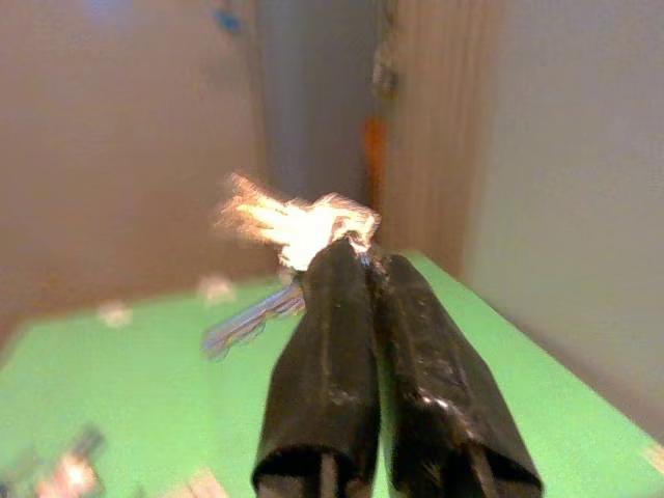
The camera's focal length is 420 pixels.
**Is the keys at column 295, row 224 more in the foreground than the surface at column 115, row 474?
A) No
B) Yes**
B)

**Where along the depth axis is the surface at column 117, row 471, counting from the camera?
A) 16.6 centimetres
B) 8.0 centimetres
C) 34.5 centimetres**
C)

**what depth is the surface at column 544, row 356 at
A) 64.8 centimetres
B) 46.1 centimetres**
B)

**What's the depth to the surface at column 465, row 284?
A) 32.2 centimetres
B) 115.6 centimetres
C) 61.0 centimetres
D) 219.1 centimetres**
C)

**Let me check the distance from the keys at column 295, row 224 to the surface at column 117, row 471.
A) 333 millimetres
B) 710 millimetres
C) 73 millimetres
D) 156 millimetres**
A)

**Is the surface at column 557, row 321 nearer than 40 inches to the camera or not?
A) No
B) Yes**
B)

